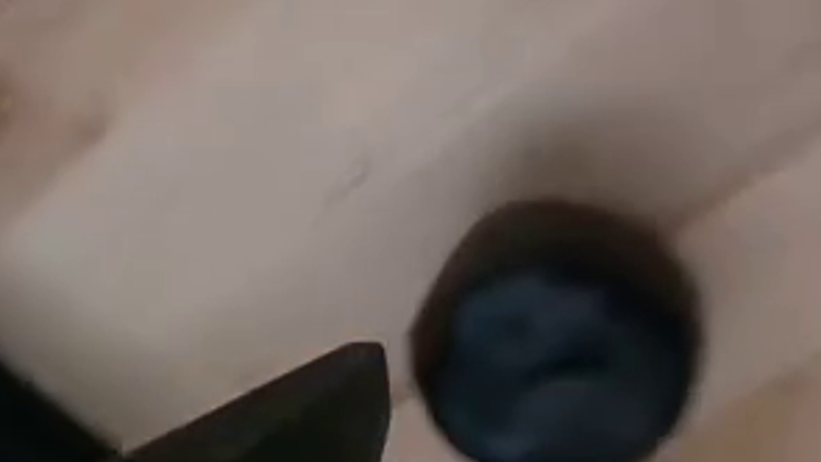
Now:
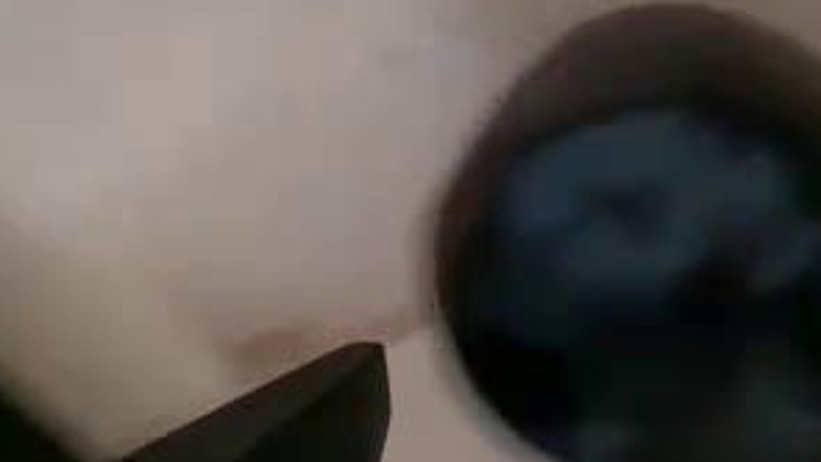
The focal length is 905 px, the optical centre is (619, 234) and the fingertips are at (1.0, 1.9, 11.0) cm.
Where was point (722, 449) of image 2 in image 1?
[600, 447]
